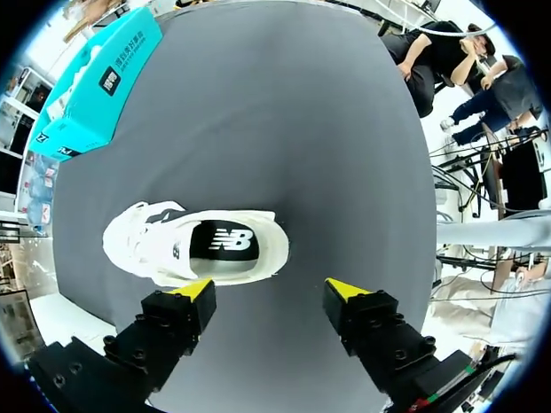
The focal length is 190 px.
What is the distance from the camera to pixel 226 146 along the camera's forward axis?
0.27m

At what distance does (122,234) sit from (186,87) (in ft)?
0.96

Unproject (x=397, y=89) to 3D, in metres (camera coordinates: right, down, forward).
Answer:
(0.295, -0.280, 0.312)

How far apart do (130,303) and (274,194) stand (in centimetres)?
33.2

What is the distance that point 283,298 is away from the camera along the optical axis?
0.829ft

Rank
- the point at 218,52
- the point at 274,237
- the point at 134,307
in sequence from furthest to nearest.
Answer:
the point at 218,52, the point at 134,307, the point at 274,237

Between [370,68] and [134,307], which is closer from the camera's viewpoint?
[134,307]

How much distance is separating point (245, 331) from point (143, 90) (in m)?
0.52

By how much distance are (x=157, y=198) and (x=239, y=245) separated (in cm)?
16.3

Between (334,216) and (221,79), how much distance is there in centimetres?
32.2

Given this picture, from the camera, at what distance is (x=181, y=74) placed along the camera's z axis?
289mm

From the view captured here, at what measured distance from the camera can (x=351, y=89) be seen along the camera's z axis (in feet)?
0.98

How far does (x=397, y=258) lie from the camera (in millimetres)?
267

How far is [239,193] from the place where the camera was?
0.27 m

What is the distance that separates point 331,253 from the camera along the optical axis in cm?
26.3

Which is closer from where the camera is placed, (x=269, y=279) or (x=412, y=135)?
(x=269, y=279)

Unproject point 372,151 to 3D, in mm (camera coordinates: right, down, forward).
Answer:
(168, -97, 286)

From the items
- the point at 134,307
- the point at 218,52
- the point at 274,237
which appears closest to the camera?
the point at 274,237

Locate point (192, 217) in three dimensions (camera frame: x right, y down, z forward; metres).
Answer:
(-0.083, 0.011, 0.176)

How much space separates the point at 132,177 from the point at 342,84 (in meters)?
0.43

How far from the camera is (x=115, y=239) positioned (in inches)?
7.82

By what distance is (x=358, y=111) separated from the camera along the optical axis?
0.29m

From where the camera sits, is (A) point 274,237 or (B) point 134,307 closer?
(A) point 274,237
